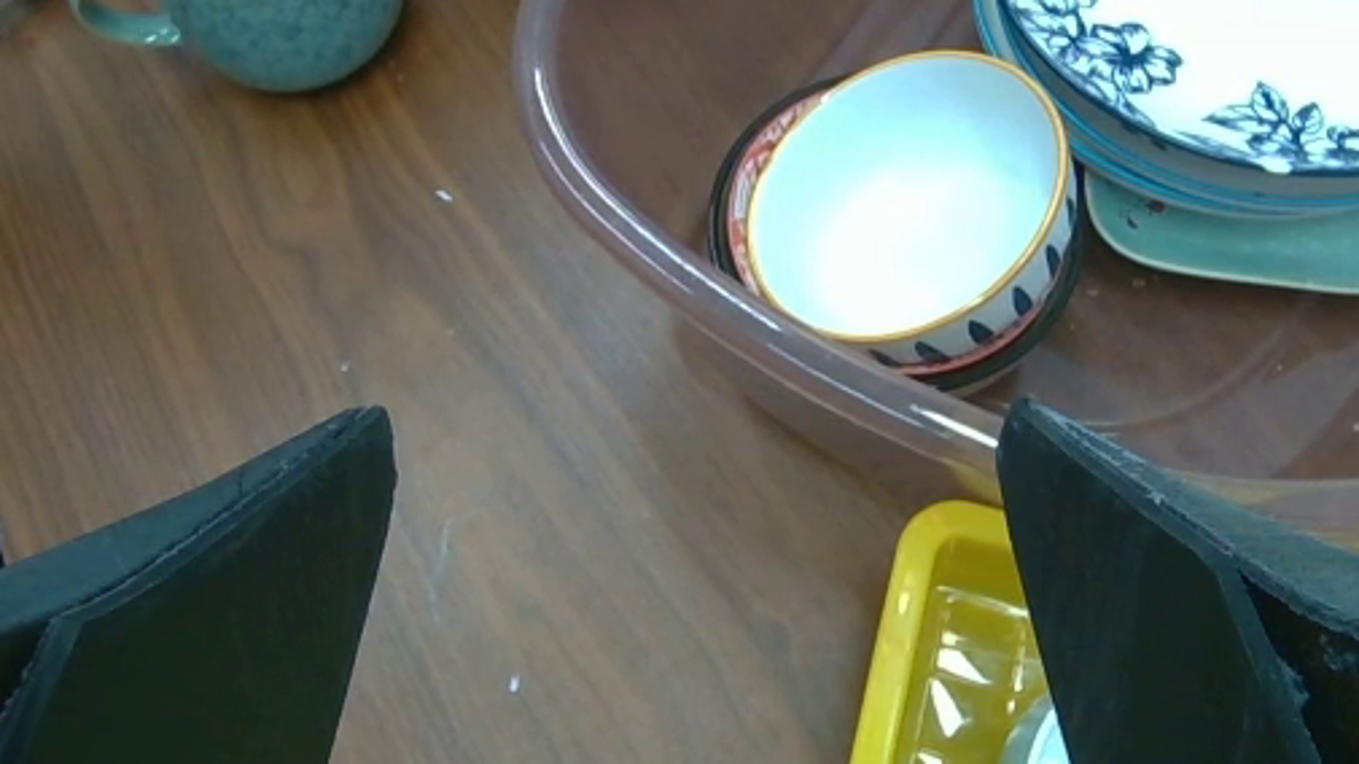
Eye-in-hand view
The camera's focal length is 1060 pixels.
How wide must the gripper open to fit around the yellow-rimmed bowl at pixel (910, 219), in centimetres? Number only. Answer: 11.2
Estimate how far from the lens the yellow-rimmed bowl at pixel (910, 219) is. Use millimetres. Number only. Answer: 377
